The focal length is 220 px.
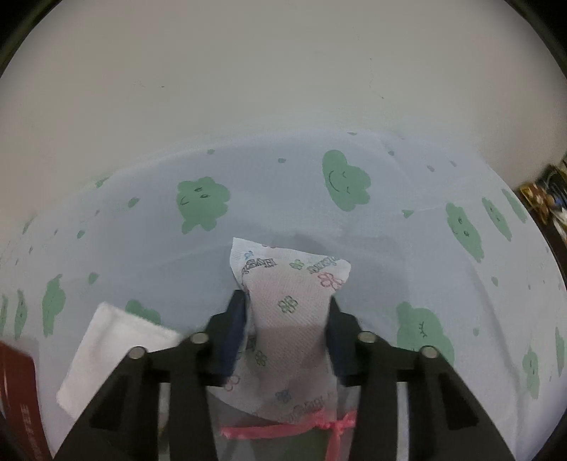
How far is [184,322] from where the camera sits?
0.113 meters

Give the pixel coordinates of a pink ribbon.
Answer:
(335, 436)

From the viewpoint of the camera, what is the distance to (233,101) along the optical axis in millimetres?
175

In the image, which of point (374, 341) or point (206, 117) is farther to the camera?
point (206, 117)

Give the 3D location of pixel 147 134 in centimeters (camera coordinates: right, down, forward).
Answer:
(-14.0, -10.9, 17.4)

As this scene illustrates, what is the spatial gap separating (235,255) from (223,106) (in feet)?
0.486

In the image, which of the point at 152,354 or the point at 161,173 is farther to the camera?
the point at 161,173

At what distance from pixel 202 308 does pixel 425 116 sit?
1.066 ft

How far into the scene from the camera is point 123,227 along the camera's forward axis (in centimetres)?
15.3

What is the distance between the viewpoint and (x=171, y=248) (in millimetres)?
142

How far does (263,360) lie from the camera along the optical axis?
9.6 centimetres

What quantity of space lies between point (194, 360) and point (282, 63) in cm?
22.6

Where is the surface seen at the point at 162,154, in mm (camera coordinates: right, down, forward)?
(-131, -93, 197)

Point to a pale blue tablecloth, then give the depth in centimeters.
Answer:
(284, 199), 16.8 centimeters

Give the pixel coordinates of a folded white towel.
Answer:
[106, 358]

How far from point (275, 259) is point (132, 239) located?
12.1cm

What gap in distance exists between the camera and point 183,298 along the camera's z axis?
121 millimetres

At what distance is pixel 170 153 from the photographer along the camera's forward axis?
0.653 ft

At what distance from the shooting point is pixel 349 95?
18.6 cm

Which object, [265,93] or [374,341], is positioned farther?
[265,93]
